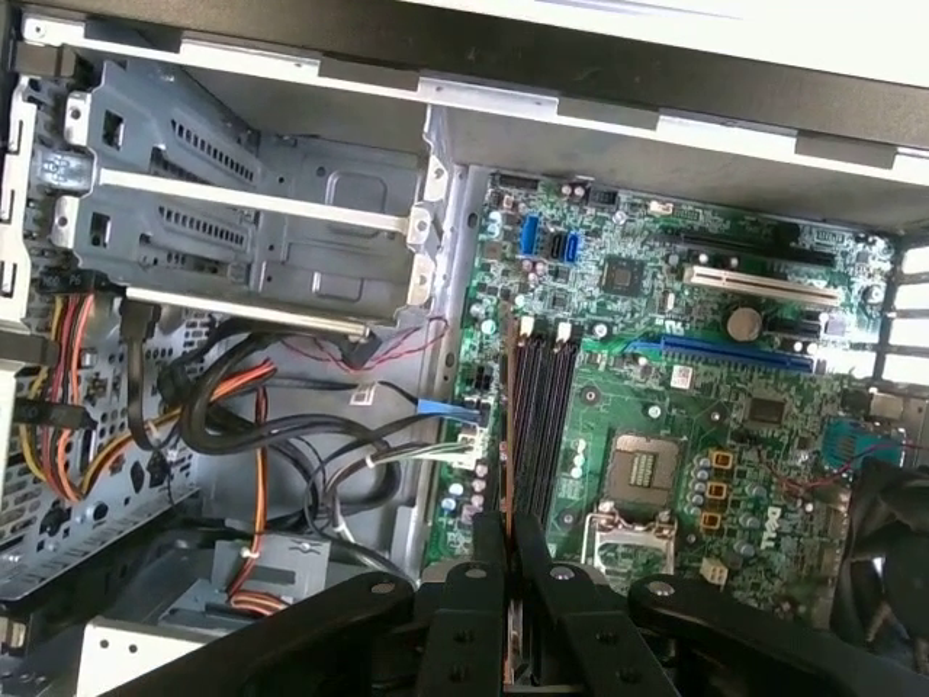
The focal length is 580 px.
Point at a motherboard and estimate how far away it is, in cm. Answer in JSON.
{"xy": [665, 356], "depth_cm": 33.7}
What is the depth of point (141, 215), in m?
0.229
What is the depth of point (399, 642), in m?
0.099
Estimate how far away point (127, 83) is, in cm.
20.5
